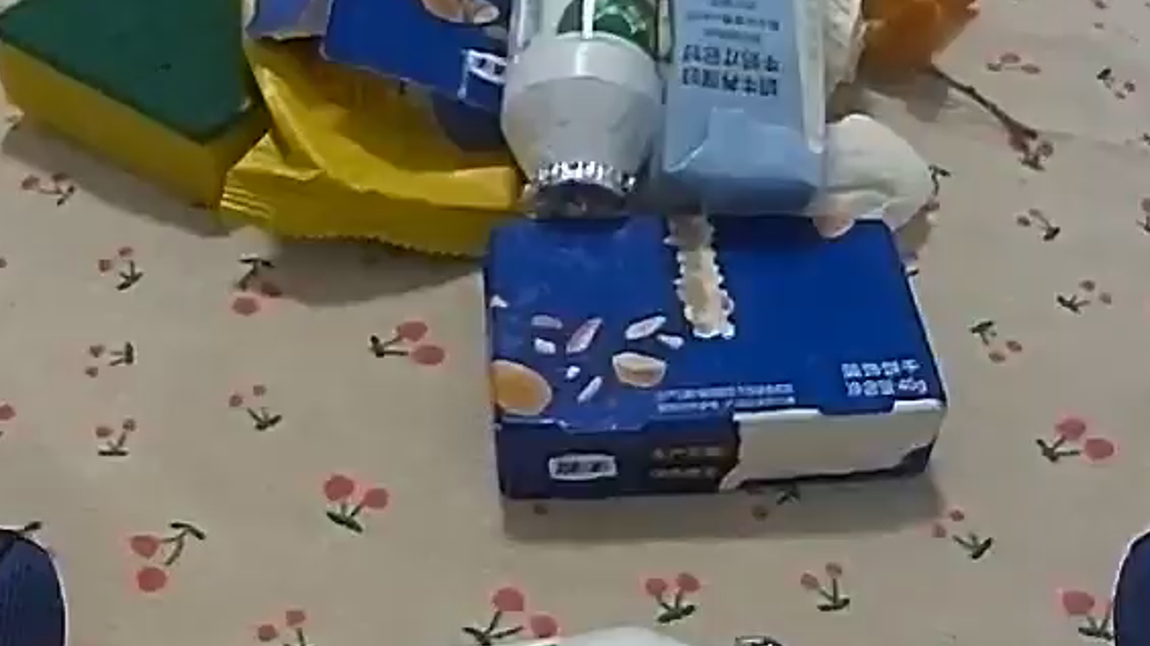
Query: depth of the green-and-yellow sponge at (129, 54)
[A] 32 cm
[B] 149 cm
[C] 69 cm
Result: A
Query: What is the maximum extent of the blue box at (650, 348)?
[A] 19 cm
[B] 4 cm
[C] 9 cm
Result: C
Query: what's the real distance the green-and-yellow sponge at (129, 54) to the blue box at (650, 348)
[A] 35 cm
[B] 16 cm
[C] 8 cm
Result: B
